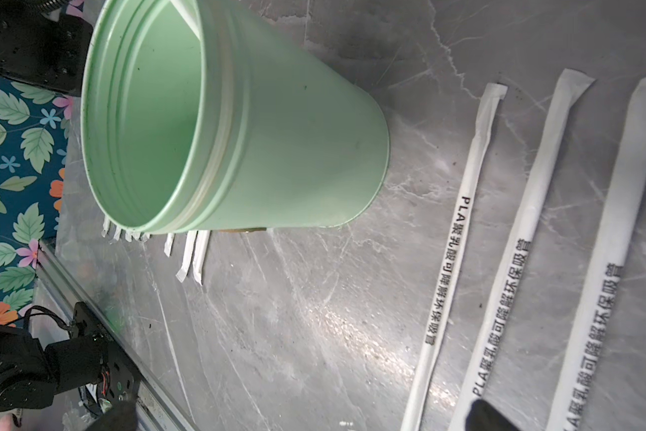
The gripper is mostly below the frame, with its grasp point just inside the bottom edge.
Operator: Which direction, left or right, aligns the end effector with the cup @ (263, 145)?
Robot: Left
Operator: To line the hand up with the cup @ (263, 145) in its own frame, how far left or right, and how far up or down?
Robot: Left by 0.5 in, then up by 2.2 in
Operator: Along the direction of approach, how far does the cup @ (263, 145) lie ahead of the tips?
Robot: 3.0 in
